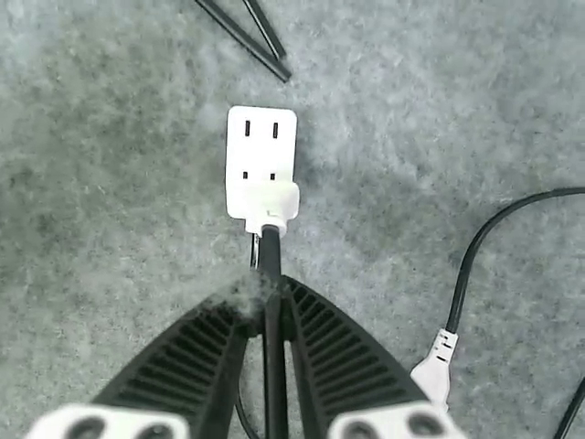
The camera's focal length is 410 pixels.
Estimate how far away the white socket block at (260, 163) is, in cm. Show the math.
True span ≈ 2.9 cm
Edge pixels: (227, 162), (293, 164)
Span in the image = √((293 - 227)² + (164 - 162)²) = 66 px
Depth = focal length × true span / span in the image = 410 × 2.9 / 66 = 18.0 cm
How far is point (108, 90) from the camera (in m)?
0.189
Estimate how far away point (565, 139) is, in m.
0.209
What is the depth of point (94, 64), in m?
0.187
